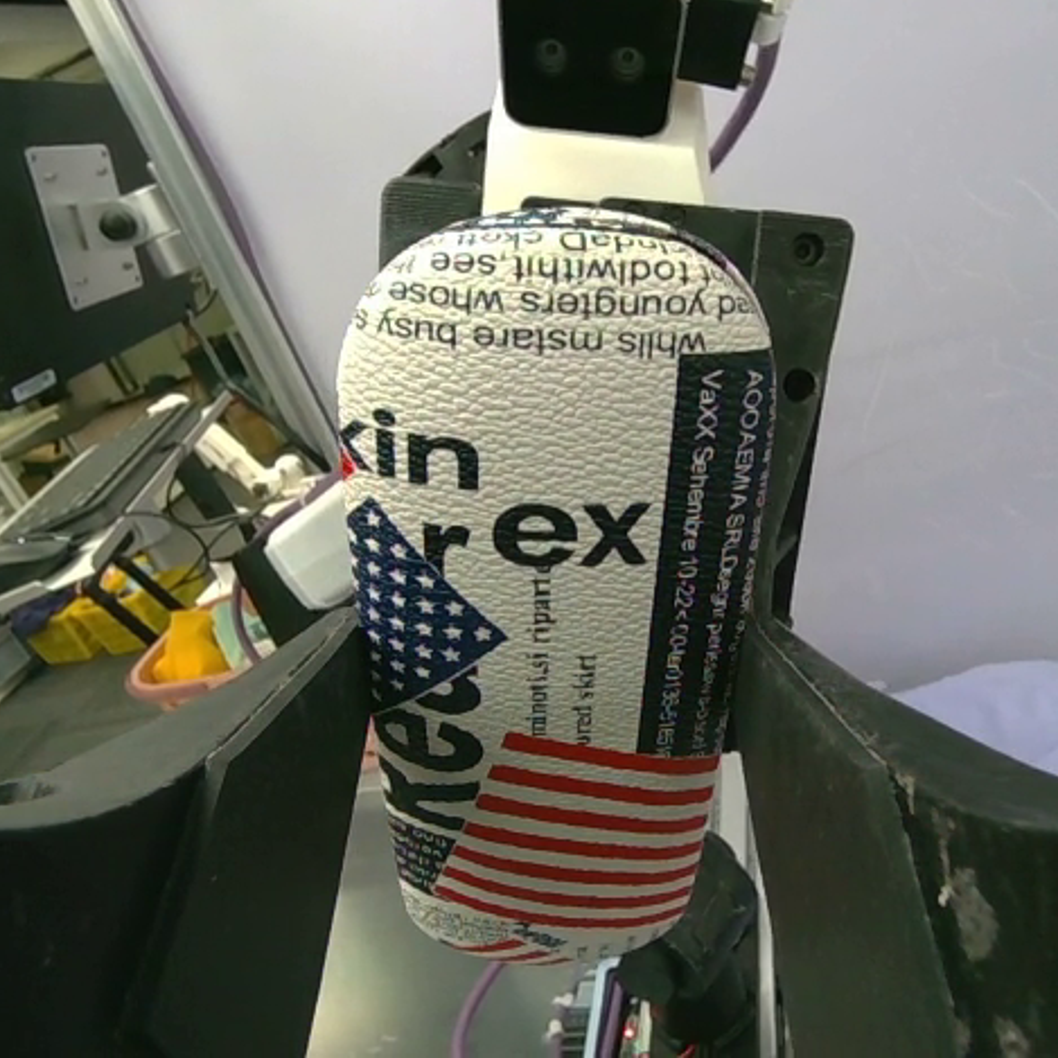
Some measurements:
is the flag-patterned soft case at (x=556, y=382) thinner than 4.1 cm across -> No.
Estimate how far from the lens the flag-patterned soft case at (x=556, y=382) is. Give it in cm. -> 11.1 cm.
